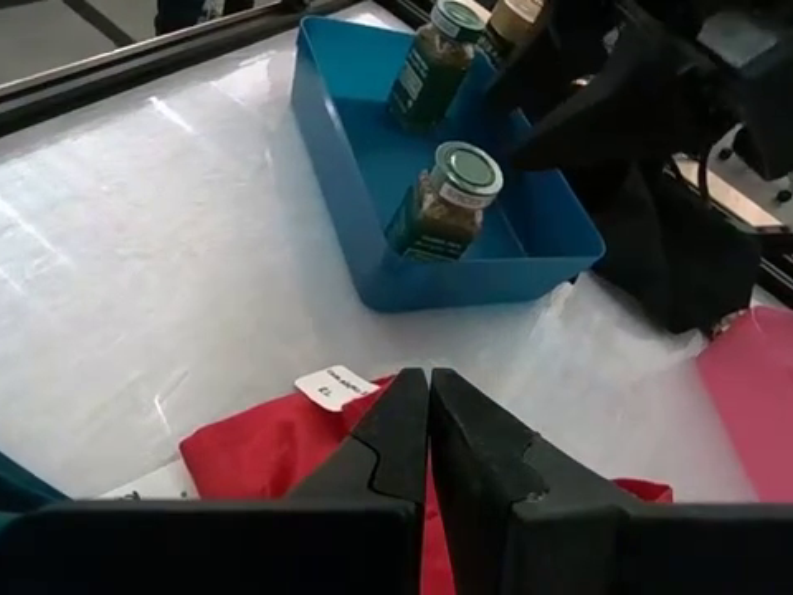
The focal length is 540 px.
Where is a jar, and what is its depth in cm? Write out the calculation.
Position in the image: (438, 60)
Edge pixels: (408, 52), (461, 79)
Span in the image = √((461 − 408)² + (79 − 52)²) = 59 px
Physical span ≈ 5.1 cm
Depth = focal length × physical span / span in the image = 540 × 5.1 / 59 = 46.7 cm
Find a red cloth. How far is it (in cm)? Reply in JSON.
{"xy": [251, 453], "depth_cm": 26.1}
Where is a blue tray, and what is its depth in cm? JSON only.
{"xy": [537, 245], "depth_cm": 44.6}
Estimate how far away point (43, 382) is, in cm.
26.8
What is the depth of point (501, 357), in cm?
38.7
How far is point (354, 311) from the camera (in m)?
0.364
